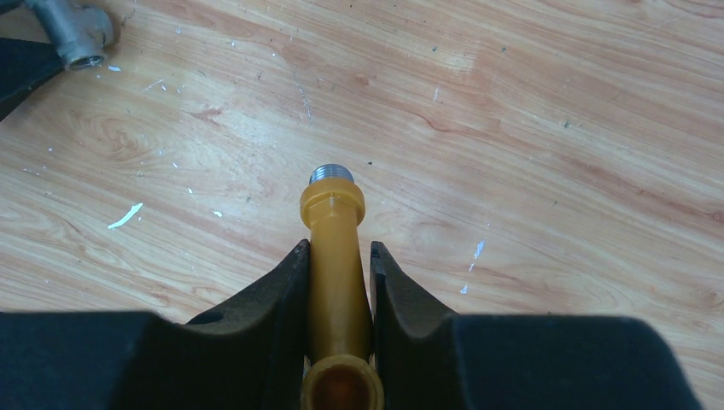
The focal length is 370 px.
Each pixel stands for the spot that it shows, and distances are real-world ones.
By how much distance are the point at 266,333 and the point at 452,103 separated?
0.726 feet

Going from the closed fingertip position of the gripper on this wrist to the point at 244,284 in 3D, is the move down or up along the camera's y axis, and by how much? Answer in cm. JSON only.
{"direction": "down", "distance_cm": 4.2}

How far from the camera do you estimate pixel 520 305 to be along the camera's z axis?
10.56 inches

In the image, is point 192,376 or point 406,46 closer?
point 192,376

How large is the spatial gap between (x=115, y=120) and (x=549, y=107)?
12.07 inches

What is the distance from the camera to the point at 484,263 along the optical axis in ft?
0.870

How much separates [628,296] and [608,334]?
0.293 metres

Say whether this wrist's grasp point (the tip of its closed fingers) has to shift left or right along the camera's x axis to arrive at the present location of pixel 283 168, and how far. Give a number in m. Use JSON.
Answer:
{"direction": "left", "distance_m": 0.048}

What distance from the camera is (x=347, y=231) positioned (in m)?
0.136

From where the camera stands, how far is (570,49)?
0.795ft

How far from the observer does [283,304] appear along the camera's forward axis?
0.277 feet

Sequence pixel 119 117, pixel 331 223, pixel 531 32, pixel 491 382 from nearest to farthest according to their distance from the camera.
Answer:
1. pixel 491 382
2. pixel 331 223
3. pixel 531 32
4. pixel 119 117

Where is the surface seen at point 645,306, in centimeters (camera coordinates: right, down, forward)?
(20.9, 7.5, 26.4)

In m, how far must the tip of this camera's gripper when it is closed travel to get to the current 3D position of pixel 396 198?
0.120

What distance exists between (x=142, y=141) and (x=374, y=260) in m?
0.226

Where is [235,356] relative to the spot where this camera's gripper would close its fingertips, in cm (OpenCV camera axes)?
(-1.1, 0.2, -9.8)

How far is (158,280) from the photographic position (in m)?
0.279

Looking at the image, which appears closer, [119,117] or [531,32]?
[531,32]

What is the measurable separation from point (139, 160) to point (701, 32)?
39.2 centimetres

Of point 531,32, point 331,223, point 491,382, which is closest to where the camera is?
point 491,382

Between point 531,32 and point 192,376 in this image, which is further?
point 531,32

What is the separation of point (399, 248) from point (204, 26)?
0.207 m

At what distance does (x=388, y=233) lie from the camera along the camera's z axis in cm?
26.6

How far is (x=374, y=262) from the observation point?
11.9 cm

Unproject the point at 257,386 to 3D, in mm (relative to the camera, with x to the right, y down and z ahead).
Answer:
(-17, 31, 62)

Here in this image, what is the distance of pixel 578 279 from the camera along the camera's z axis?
0.263m

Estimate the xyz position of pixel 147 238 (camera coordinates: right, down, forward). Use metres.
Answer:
(-0.160, 0.027, 0.275)
